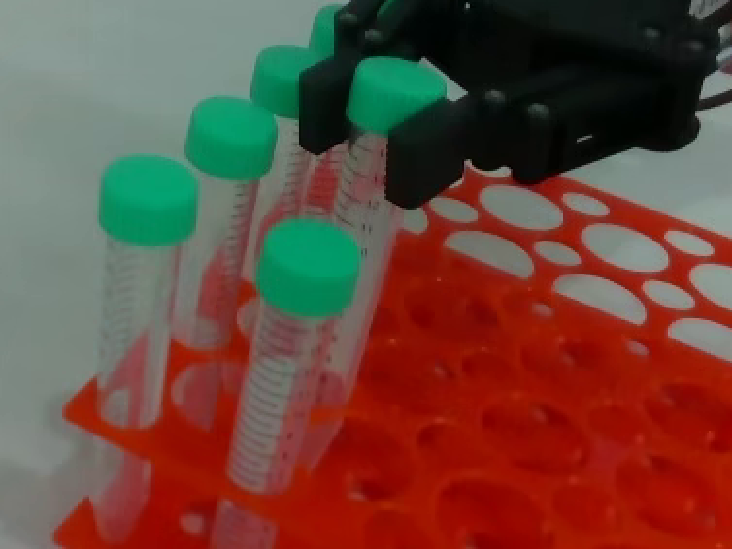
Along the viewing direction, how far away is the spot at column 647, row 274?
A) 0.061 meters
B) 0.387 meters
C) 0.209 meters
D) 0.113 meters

B

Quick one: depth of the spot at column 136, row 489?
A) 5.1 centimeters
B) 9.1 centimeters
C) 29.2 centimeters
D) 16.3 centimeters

C

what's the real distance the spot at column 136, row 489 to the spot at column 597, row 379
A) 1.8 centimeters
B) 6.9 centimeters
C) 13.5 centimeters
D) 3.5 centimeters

C

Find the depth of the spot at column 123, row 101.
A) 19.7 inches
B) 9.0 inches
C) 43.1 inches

A

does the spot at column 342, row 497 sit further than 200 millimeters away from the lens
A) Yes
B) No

A

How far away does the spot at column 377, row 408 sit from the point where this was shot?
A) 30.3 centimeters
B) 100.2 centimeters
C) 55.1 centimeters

A

